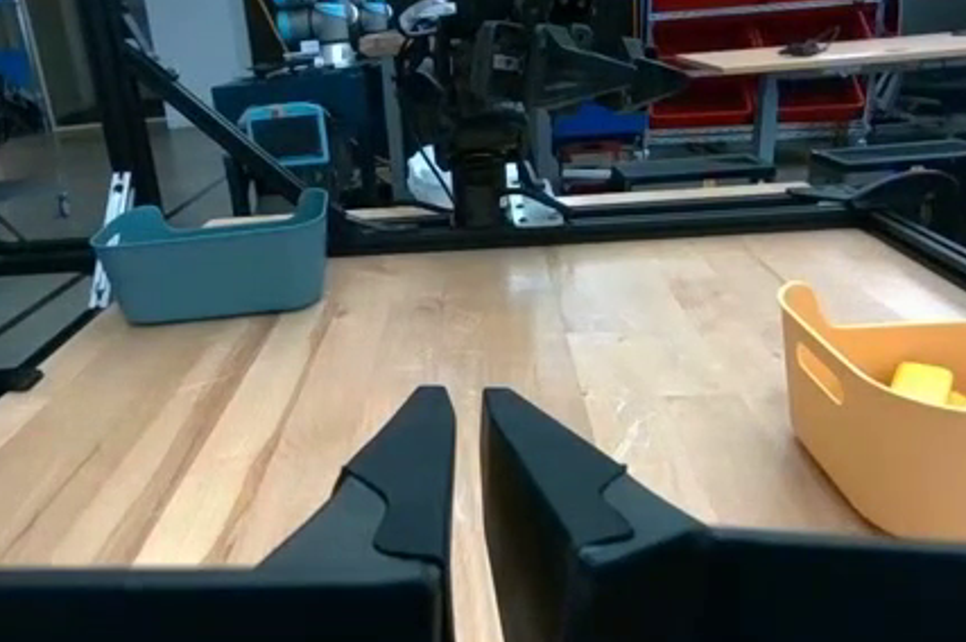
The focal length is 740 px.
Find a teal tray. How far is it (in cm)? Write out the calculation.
Pixel: (238, 270)
Edges: (105, 269), (323, 248)
Apparent size = √((323 - 105)² + (269 - 248)²) = 219 px
Physical size ≈ 18.6 cm
Distance from the camera = focal length × physical size / apparent size = 740 × 18.6 / 219 = 62.8 cm
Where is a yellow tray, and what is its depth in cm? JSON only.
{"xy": [949, 473], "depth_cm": 28.7}
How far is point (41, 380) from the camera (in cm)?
56.2
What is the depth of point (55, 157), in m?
4.519
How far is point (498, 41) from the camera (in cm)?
54.4
